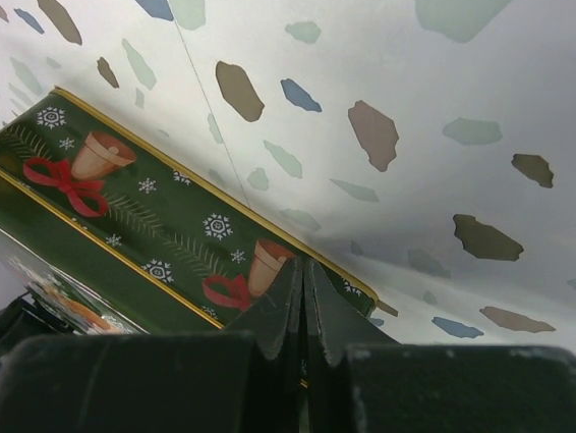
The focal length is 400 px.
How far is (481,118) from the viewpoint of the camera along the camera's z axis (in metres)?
0.078

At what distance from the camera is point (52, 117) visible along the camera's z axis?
16.1cm

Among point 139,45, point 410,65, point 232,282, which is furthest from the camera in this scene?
point 232,282

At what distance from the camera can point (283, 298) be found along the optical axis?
0.331 feet

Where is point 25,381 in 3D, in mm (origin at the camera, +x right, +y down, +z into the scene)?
(-21, 13, 32)

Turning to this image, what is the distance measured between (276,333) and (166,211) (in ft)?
0.296

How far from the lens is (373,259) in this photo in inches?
5.54

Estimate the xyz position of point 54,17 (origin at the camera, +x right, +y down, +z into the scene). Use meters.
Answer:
(-0.077, -0.065, 0.134)

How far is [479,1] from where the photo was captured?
0.206 feet

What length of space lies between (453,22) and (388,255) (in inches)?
3.19

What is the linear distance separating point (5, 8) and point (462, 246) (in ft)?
0.575

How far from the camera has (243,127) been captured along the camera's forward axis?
4.88 inches

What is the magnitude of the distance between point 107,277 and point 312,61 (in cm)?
9.9

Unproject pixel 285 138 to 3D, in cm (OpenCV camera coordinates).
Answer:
(-0.1, -2.3, 11.7)

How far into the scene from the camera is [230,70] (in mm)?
108

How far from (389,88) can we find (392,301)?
0.096 meters

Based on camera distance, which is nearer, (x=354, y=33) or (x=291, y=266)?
(x=354, y=33)

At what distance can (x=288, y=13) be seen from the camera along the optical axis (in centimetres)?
8.4

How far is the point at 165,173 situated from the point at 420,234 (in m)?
0.101

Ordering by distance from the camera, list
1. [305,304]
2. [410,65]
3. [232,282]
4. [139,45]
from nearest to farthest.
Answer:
1. [410,65]
2. [305,304]
3. [139,45]
4. [232,282]

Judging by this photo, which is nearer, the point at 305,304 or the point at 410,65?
the point at 410,65

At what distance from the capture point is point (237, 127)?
0.126 m

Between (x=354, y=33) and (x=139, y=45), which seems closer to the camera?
(x=354, y=33)
